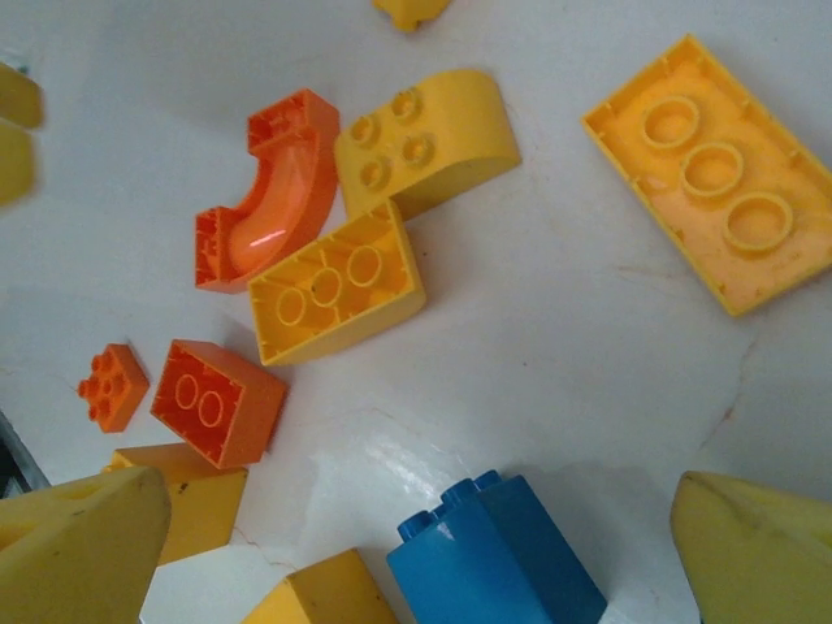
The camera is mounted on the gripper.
To center the long yellow plate at (709,189) on the tool axis, the gripper moves 69 mm to the right and 44 mm up.
The sideways correction needed to align the end effector with the blue brick at (501,553) is 18 mm to the right.
In the pointing direction, the distance still to close between the jaws and the blue brick at (501,553) is 9 mm.
The forward offset of the long yellow plate at (709,189) from the gripper's fingertips along the gripper's pointing direction is 53 mm.
To line the gripper up with the blue brick at (501,553) in its own frame, it must move 27 mm down.
